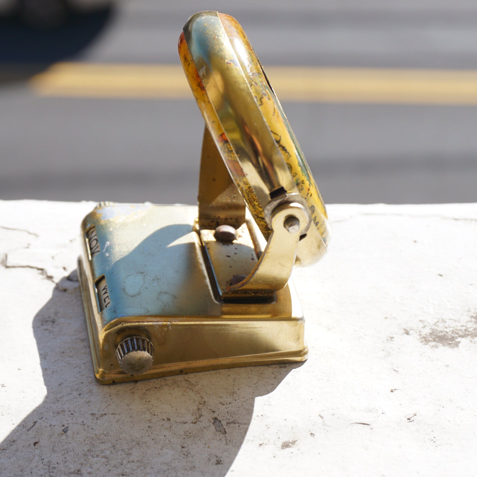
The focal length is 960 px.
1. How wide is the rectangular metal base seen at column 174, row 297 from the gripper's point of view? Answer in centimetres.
5.4 centimetres
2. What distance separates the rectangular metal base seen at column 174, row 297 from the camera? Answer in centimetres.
25.6 centimetres
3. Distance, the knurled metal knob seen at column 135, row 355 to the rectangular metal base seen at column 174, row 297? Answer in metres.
0.021 metres
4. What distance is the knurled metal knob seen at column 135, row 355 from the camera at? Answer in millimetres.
242 millimetres
